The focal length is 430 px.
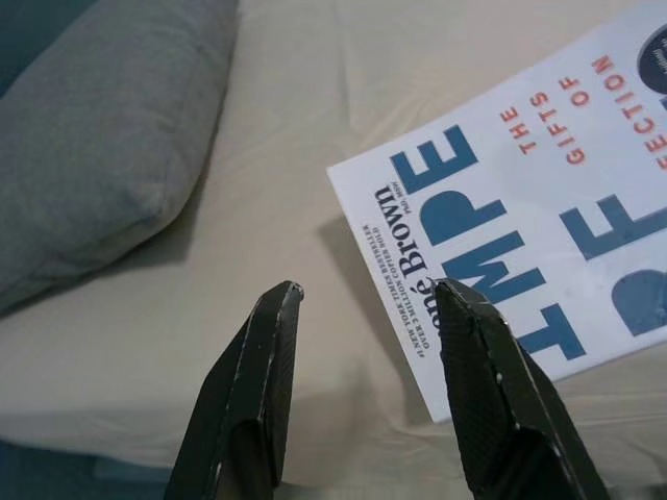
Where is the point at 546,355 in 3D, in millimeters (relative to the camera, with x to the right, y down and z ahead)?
(95, 47, 194)

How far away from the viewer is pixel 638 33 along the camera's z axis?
7.98 inches

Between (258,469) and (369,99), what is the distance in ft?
1.095

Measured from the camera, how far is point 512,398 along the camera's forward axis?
0.228ft

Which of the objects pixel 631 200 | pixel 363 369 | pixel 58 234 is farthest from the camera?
pixel 58 234

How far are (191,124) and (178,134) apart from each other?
3.0cm

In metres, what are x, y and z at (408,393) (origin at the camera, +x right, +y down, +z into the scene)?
(0.038, 0.076, 0.230)

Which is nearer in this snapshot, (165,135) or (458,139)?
(458,139)

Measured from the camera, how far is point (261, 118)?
0.414 meters

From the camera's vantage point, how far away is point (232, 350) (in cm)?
8.1

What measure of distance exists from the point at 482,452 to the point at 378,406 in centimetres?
16.9

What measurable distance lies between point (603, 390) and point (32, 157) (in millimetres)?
400

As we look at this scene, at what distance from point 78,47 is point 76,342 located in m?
0.274

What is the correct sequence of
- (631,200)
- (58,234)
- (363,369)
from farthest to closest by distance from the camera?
(58,234)
(363,369)
(631,200)

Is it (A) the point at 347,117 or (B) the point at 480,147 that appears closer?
(B) the point at 480,147

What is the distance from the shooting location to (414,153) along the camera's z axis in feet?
0.762

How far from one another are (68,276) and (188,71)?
20.6cm

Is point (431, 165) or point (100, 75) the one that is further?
point (100, 75)

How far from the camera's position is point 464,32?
36.5 cm

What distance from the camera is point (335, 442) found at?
274mm

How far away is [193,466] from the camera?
0.062 meters

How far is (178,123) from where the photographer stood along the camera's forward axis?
0.339 meters

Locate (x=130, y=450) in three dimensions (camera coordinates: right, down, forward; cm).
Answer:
(-17.5, 16.8, 36.3)
